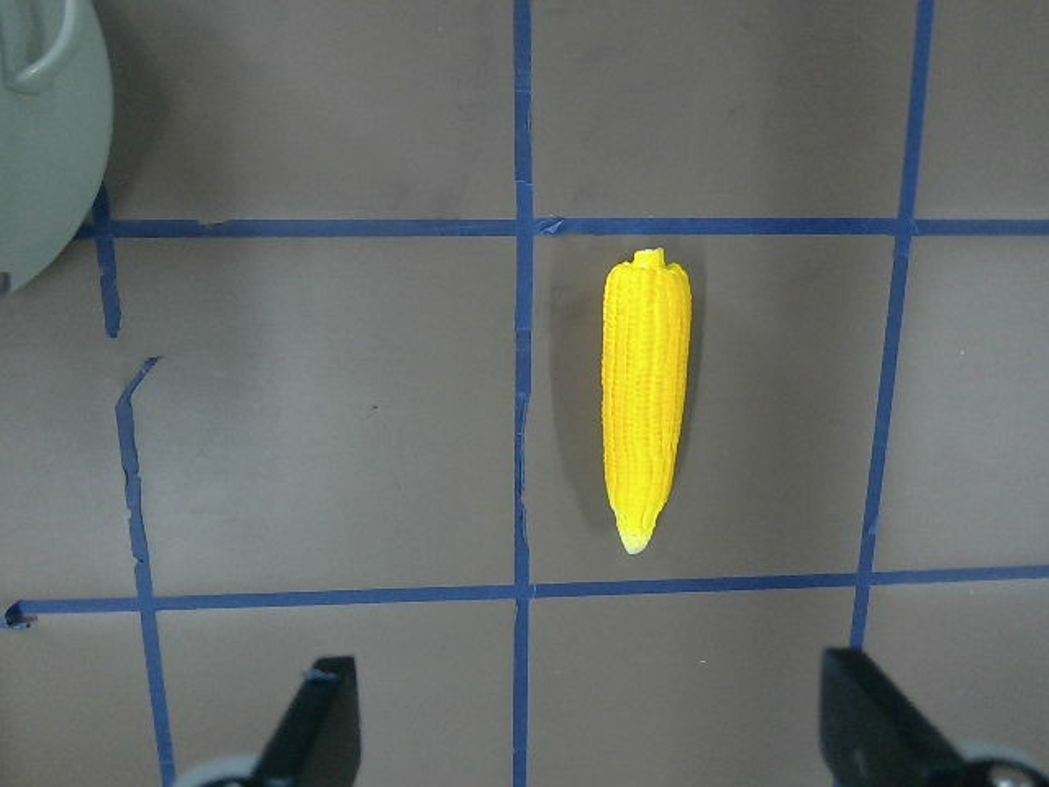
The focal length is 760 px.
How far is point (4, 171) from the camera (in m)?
0.32
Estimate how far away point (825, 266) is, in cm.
47.2
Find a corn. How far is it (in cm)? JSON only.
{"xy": [646, 291], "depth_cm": 42.4}
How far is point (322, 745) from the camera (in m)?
0.12
